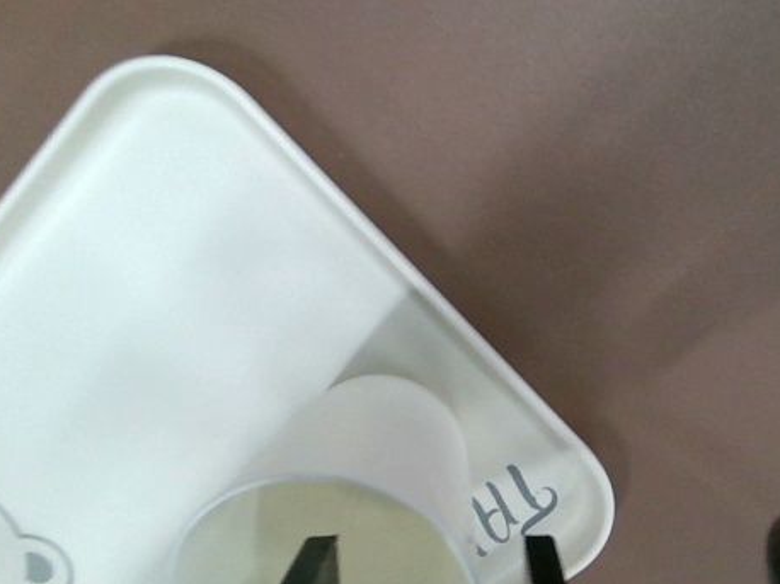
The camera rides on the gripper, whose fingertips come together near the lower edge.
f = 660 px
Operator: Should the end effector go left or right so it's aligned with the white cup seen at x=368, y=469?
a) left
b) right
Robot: a) left
